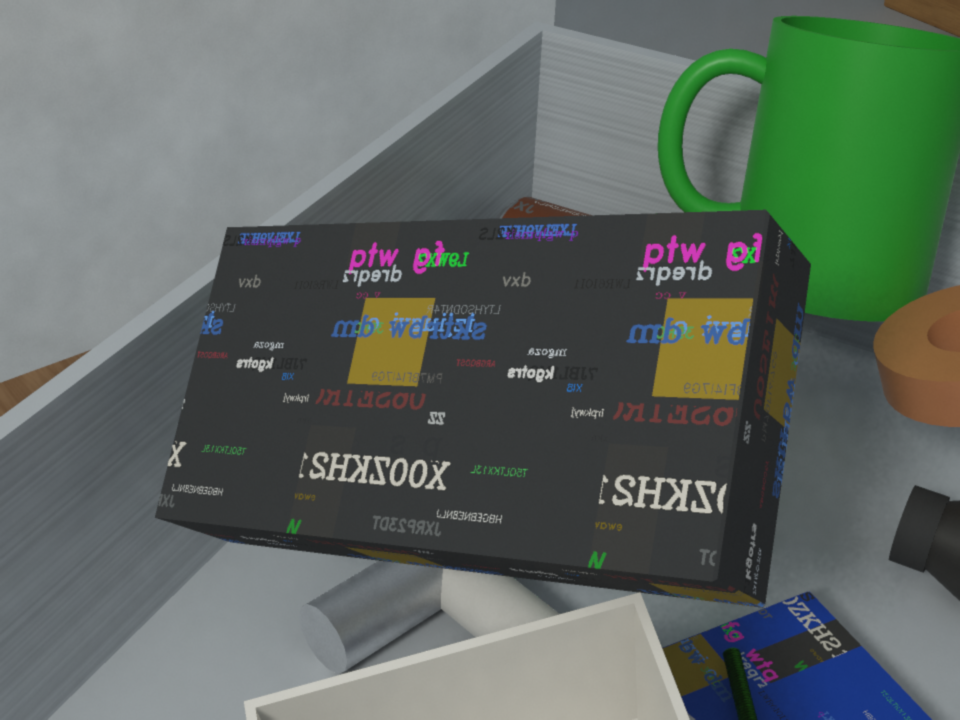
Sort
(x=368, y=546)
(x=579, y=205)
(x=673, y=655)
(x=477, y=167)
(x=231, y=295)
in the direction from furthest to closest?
(x=579, y=205), (x=477, y=167), (x=673, y=655), (x=231, y=295), (x=368, y=546)

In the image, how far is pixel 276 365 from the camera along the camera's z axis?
0.41 m

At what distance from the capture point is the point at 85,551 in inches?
18.10

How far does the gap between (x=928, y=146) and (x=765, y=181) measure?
6.1 centimetres

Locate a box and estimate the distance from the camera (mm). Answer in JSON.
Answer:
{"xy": [502, 397], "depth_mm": 366}

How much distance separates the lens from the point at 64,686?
0.47 m

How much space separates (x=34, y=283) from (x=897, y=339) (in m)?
0.50

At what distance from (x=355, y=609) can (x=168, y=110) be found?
41.7 centimetres

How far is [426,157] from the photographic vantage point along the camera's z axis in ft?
1.94

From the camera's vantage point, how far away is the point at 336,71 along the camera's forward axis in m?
0.86

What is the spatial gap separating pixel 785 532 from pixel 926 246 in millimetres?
123

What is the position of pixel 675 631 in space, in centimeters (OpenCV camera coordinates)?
(7.1, 9.9, 51.2)

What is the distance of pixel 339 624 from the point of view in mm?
477

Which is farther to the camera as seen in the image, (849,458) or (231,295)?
(849,458)

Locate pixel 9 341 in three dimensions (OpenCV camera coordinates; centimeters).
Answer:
(-27.1, -1.1, 81.3)

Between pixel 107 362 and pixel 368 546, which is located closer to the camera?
pixel 368 546

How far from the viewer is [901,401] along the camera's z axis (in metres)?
0.51

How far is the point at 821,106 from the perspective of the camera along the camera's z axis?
0.52 meters
